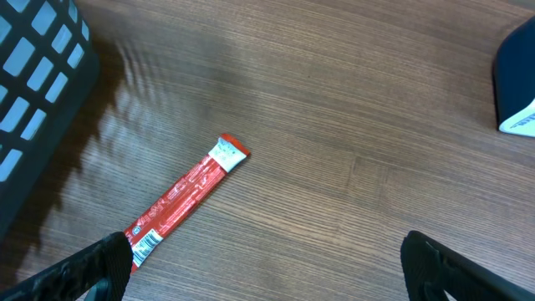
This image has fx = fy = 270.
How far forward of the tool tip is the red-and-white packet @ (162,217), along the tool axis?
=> 12 cm.
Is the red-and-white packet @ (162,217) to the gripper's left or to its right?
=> Left.
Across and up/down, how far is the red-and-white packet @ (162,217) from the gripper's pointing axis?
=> Left by 10 cm, then down by 9 cm.
